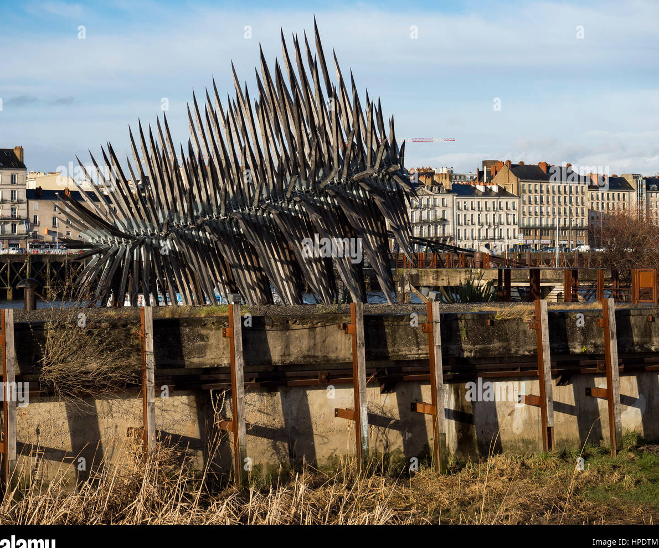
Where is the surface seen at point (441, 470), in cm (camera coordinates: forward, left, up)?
(1190, -163, -287)

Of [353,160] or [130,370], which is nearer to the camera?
[130,370]

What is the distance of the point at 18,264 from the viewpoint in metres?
78.2

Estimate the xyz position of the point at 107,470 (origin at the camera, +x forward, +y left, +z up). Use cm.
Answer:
(1048, 285, -252)

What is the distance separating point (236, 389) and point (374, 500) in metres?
2.38

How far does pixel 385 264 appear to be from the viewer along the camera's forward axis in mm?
16122

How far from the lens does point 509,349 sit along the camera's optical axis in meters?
12.9

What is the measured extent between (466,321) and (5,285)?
237 ft

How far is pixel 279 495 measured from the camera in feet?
30.6

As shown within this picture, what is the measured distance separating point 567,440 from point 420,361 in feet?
9.46

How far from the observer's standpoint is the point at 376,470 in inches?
469

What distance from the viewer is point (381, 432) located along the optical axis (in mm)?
12317

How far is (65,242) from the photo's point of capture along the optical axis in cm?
1689

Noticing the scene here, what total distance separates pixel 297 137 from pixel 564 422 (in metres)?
7.23

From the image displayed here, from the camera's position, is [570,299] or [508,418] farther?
[570,299]

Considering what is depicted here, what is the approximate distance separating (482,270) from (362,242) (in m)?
20.2

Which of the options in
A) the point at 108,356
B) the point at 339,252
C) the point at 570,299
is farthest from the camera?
the point at 570,299

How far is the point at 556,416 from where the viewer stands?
13.3 meters

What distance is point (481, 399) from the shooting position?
12758 mm

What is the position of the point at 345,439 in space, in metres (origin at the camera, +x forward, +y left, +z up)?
(12.15, -0.24, -2.46)
